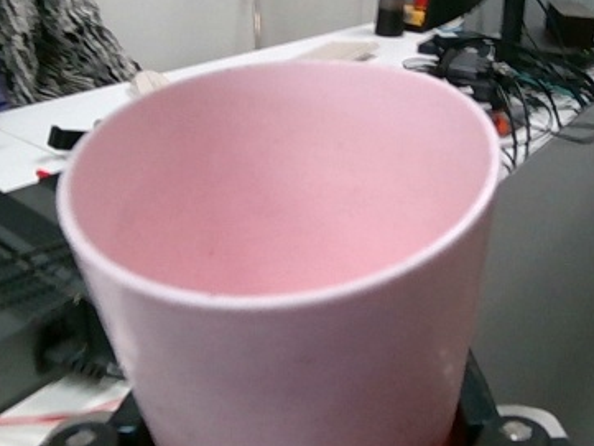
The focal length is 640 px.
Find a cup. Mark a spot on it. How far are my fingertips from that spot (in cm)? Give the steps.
Where the fingertips would meet: pixel (319, 399), depth ≈ 16.4 cm
Cup: pixel (275, 224), depth ≈ 14.1 cm
Forward = object depth - fingertip depth = 14.1 - 16.4 = -2.3 cm
Right of the fingertips ≈ -0.8 cm
Down from the fingertips ≈ -4.8 cm
Distance = sqrt(forward^2 + right^2 + down^2) = sqrt((-2.3)^2 + (-0.8)^2 + (-4.8)^2) = 5.4 cm
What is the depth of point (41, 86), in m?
1.399
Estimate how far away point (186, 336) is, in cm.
7.9
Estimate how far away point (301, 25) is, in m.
2.698
